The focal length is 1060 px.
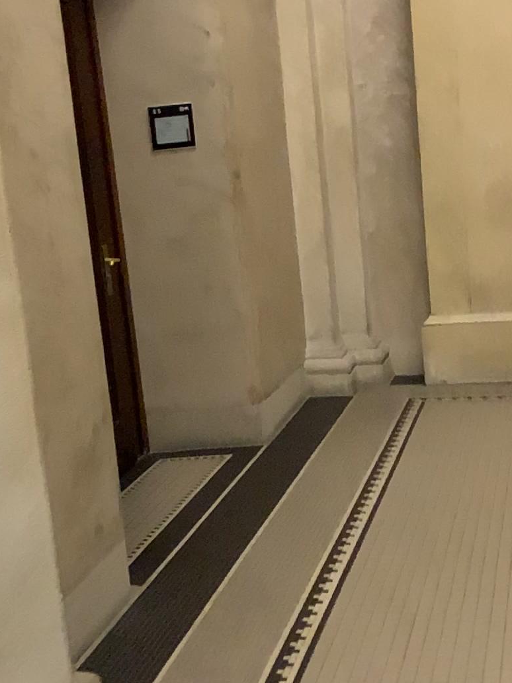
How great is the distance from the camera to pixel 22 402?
7.32 ft

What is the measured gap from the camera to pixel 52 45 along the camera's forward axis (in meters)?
3.29

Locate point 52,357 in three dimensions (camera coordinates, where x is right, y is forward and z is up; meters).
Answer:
(-0.60, 3.12, -0.05)

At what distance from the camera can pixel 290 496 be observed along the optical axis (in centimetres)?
443

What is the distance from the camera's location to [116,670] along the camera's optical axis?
3.06 meters

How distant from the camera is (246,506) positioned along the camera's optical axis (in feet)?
14.3

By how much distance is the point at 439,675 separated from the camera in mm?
2900

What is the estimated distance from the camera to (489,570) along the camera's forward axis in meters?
3.52

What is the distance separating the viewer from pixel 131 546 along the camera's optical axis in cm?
394

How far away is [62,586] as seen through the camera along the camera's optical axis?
3085 mm

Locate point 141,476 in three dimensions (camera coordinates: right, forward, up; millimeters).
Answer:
(-520, 4816, -615)
